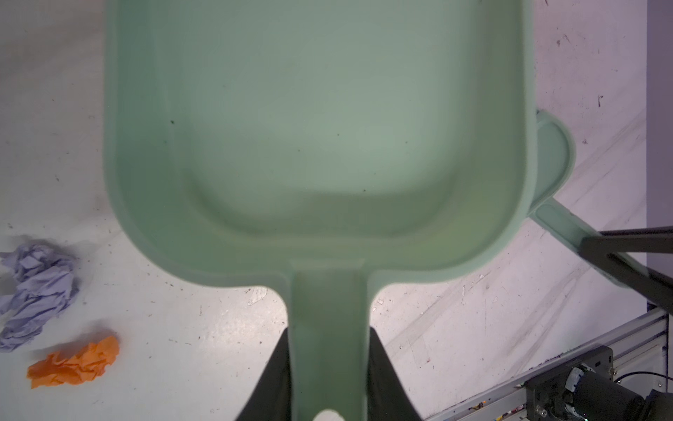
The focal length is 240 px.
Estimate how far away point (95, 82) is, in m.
0.170
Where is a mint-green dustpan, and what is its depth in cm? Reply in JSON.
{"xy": [316, 127], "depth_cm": 10.0}
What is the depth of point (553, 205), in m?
0.206
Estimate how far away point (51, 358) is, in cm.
16.1
